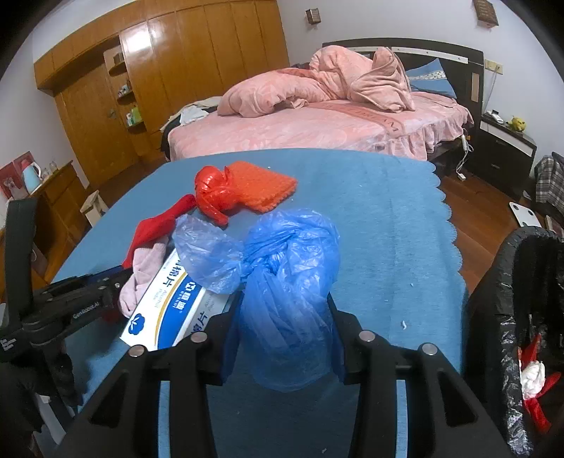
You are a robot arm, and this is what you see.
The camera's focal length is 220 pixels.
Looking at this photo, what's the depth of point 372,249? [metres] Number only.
0.18
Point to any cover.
403,325
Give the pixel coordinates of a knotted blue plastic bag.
289,282
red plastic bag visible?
Yep
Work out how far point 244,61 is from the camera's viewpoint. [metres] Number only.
2.28
